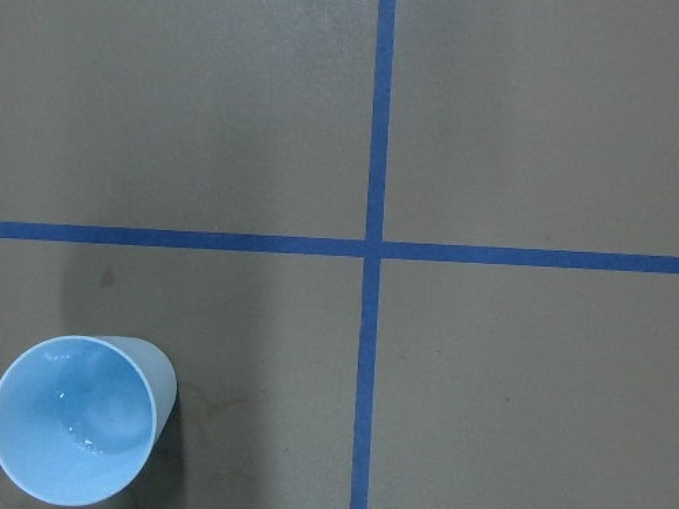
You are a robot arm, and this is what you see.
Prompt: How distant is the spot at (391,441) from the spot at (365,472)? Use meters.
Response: 0.023 meters

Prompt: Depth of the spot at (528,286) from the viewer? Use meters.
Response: 0.369 meters

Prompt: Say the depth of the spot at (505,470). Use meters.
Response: 0.368 meters

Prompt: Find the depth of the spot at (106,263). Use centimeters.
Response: 36.5 centimeters

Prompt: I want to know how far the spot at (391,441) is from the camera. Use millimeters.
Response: 367 millimeters

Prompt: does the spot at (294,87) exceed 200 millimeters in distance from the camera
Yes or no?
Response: yes

